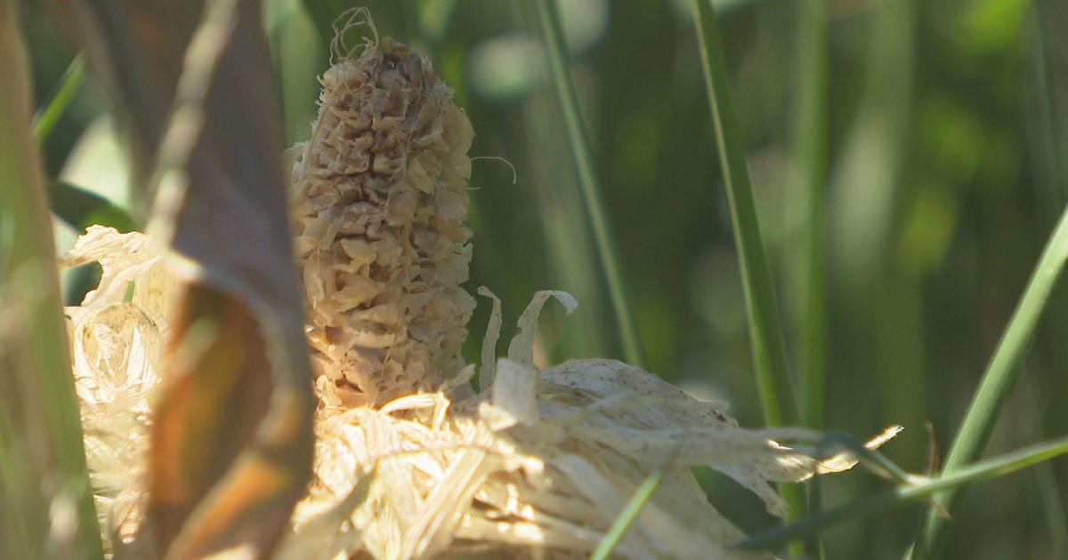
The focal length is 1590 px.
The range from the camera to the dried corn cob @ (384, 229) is 43.1 centimeters.
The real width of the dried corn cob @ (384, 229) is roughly 4.8 centimeters.
